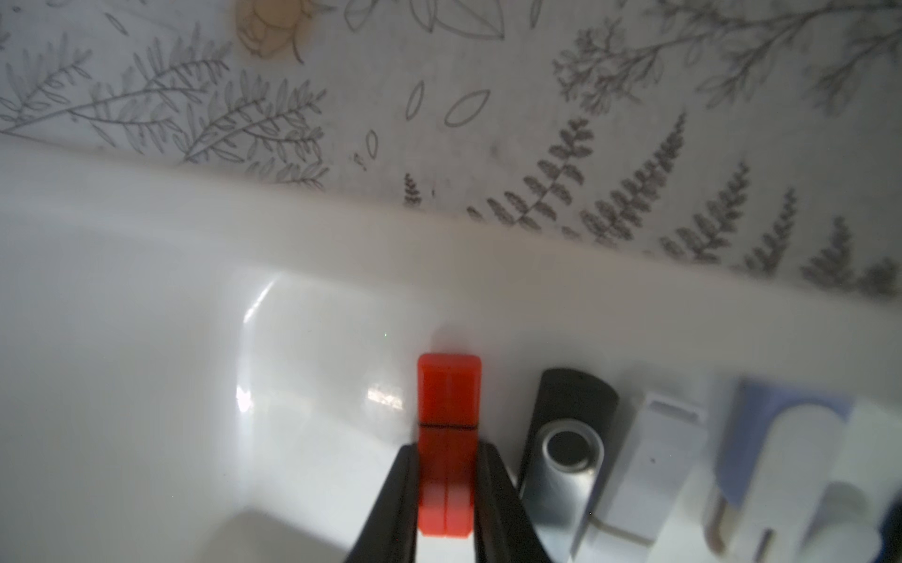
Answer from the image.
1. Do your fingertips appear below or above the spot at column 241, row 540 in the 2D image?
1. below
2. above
2
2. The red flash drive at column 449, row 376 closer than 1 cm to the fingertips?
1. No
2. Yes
1
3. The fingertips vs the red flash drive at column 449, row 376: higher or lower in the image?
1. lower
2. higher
1
